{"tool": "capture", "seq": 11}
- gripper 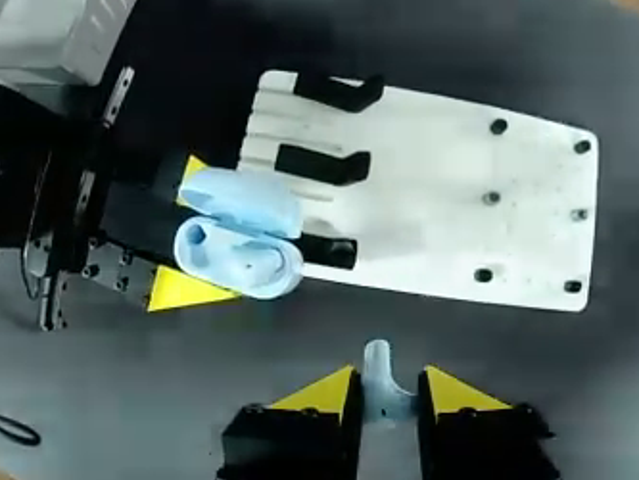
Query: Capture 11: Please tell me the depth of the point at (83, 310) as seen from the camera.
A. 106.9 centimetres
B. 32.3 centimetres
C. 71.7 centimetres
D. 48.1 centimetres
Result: B.
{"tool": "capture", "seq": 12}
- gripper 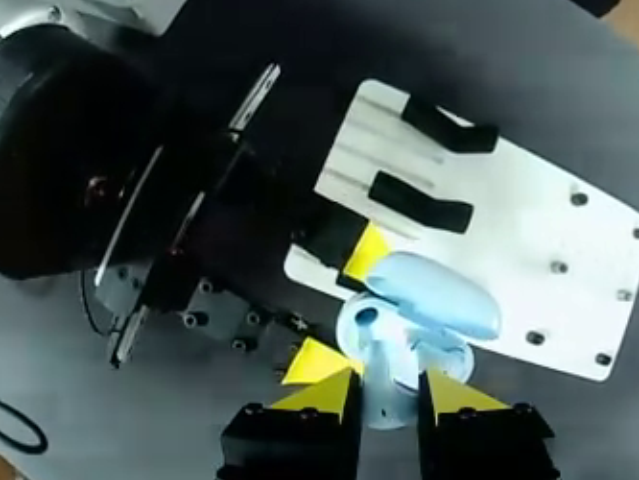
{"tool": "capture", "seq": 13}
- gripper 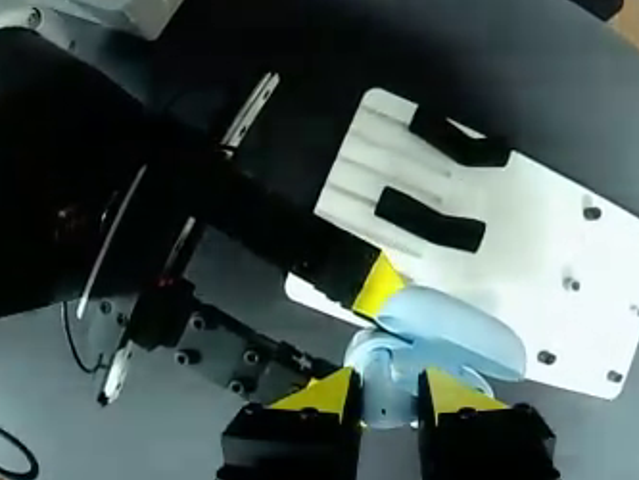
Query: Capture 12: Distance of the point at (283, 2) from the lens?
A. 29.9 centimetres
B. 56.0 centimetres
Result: A.
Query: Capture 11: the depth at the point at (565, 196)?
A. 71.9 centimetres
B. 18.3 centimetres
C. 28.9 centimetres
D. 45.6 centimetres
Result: C.
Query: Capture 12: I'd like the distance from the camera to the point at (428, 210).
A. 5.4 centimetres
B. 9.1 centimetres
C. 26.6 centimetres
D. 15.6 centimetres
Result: C.
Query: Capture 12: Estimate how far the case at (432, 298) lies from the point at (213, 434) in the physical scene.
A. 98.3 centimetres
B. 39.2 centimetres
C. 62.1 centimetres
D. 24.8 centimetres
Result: D.
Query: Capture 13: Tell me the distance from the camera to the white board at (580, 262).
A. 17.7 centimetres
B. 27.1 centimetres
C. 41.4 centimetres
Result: B.
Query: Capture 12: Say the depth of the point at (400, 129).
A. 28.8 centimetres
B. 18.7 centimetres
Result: A.
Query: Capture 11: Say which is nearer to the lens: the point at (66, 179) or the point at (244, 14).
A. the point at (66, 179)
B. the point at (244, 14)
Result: A.
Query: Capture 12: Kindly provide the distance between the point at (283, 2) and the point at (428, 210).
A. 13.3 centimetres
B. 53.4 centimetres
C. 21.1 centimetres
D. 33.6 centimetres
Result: C.
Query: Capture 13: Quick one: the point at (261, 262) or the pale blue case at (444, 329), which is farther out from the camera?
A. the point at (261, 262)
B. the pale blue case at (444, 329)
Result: A.
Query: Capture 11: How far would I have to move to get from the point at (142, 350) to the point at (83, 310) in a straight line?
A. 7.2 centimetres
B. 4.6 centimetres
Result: A.
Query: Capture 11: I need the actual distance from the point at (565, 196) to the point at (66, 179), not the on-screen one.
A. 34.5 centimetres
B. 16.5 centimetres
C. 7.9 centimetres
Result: A.
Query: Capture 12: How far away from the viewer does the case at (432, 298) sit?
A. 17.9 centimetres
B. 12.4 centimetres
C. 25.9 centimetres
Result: B.
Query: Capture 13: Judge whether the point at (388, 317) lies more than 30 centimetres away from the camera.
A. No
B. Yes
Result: A.
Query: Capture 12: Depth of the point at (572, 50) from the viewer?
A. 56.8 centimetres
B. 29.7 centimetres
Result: B.
